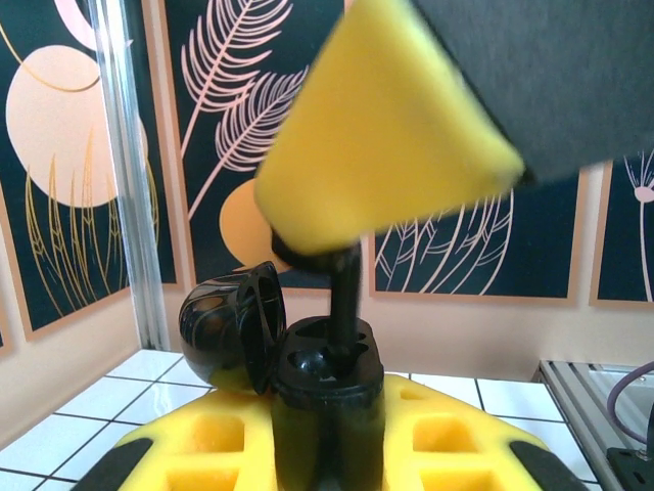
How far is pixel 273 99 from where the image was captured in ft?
2.217

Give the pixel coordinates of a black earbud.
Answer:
(344, 302)

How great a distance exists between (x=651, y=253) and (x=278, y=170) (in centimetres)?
73.3

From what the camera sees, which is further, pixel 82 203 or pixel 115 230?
pixel 115 230

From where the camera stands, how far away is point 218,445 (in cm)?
7.5

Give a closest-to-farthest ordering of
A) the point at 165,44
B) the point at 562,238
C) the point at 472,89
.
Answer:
the point at 472,89, the point at 562,238, the point at 165,44

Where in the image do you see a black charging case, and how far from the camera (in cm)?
(327, 394), 6.8 cm

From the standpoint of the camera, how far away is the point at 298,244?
6.9 centimetres

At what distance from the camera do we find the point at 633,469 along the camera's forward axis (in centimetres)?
42.6

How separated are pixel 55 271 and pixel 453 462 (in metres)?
0.704

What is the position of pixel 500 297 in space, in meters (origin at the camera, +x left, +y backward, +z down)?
(-0.290, -0.666, 0.082)

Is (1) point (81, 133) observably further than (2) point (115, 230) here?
No

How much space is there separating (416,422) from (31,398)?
0.694m

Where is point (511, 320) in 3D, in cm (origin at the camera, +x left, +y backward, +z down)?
(-31.1, -67.0, 12.1)

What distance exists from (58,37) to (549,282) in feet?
2.817

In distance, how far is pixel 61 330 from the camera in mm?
626

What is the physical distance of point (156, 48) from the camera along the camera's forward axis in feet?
2.289

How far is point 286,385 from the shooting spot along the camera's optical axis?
0.071m

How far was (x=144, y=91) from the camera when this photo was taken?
72.1cm
